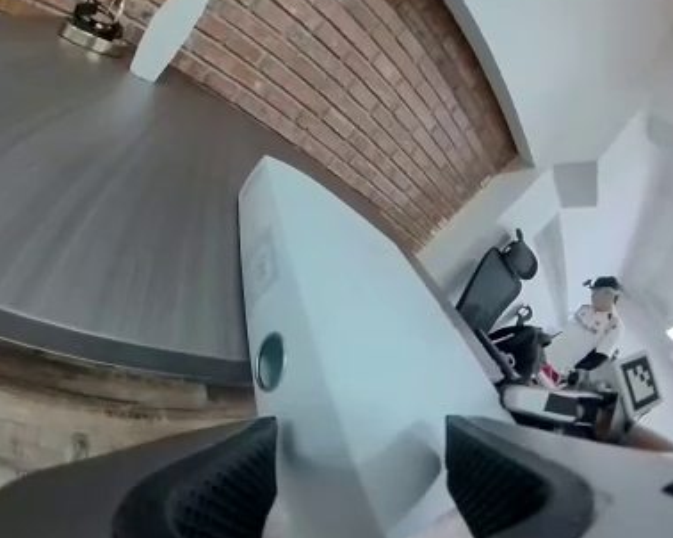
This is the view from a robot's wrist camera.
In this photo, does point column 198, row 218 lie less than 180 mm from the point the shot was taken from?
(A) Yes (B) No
B
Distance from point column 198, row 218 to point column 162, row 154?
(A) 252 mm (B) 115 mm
B
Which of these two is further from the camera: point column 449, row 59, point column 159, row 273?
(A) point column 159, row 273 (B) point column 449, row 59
B
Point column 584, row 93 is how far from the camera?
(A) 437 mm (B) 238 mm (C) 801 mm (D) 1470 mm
C
